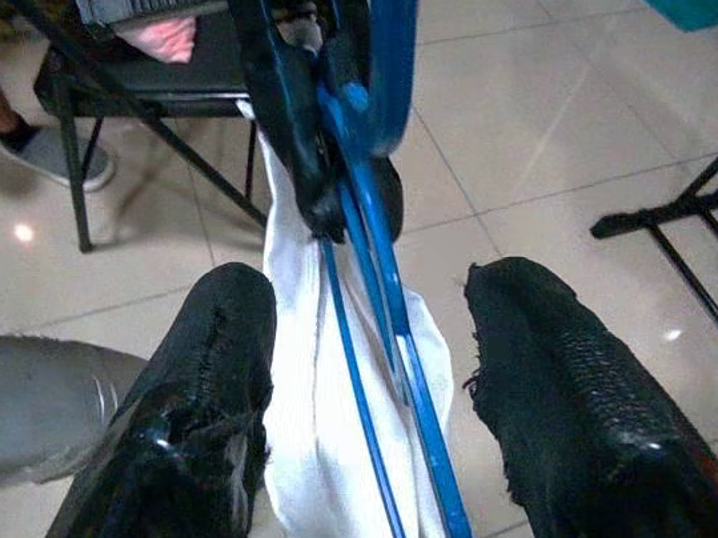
In this image, the depth of the point at x=677, y=175 is roughly 1132 mm.
Looking through the camera, the point at x=448, y=149 is about 1140 mm away.
Along the camera's viewing axis, the point at x=536, y=388 is 72 mm out.
Comparing the point at x=281, y=83 with the point at x=60, y=313, the nearer to the camera is the point at x=281, y=83.
